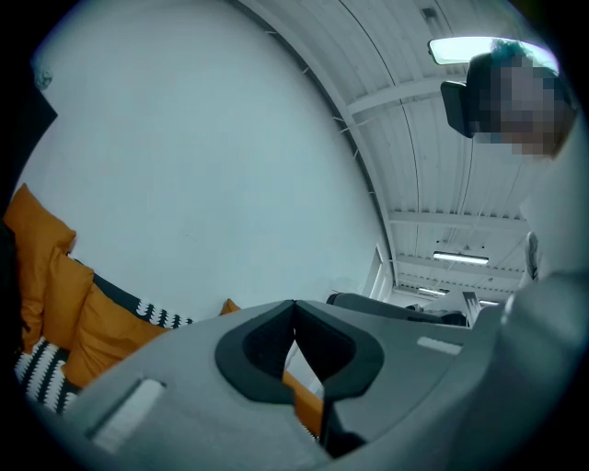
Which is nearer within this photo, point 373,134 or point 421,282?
point 373,134

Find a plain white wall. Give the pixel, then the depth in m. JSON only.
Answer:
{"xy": [202, 155], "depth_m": 0.579}

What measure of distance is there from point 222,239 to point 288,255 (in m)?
0.50

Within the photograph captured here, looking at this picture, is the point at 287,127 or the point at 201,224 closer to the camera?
the point at 201,224

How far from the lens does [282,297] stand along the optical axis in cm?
102.5

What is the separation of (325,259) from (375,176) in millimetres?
1583

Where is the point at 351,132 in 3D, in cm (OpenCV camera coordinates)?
(70.8, -130.6, 147.2)

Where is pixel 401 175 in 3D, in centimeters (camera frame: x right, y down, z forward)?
(165.3, -93.4, 176.2)

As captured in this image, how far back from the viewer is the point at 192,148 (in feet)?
1.77

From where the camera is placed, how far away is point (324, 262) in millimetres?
1386

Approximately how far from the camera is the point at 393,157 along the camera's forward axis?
160.2 cm

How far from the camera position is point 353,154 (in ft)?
5.88

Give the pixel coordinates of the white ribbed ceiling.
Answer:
(441, 176)

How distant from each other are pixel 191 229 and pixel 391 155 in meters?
2.39

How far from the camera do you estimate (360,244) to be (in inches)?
79.39

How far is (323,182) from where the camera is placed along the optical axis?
51.11 inches

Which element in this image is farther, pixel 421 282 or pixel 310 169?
pixel 421 282

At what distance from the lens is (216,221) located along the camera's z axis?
676 mm

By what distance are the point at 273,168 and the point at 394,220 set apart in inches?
105.64
